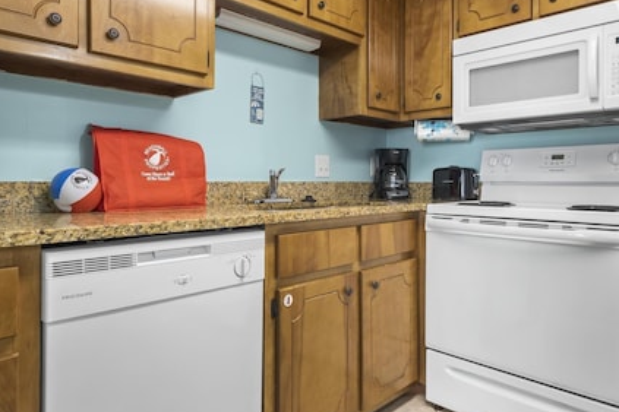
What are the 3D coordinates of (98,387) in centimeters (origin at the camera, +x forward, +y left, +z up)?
(108, 51, -44)

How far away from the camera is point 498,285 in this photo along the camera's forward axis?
1.82 metres

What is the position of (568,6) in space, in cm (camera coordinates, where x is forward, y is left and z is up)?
(187, -115, 89)

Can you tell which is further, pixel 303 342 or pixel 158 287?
pixel 303 342

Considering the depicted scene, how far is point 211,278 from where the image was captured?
129 cm

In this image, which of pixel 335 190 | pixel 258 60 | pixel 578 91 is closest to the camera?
pixel 578 91

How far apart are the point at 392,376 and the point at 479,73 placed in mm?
1481

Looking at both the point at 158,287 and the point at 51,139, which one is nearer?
the point at 158,287

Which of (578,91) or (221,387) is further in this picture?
(578,91)

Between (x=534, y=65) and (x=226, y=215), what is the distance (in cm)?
153

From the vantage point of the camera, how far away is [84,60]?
1.34 meters

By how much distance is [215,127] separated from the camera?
1986mm

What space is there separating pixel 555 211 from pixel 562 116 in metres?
0.51

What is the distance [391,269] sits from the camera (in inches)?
76.9

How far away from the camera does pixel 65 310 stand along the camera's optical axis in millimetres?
1014

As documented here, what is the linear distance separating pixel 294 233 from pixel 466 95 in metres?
1.20

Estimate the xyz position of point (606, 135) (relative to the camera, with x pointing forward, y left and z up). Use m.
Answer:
(2.01, -1.39, 0.34)

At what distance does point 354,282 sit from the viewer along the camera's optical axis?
1.78 meters

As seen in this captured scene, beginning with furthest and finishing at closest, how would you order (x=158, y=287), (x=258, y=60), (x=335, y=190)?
(x=335, y=190), (x=258, y=60), (x=158, y=287)

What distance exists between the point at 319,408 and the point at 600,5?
1965mm

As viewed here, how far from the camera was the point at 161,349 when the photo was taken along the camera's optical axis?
3.90 feet

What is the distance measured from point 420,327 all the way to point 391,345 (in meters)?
0.23

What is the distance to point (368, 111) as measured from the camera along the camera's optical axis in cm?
232
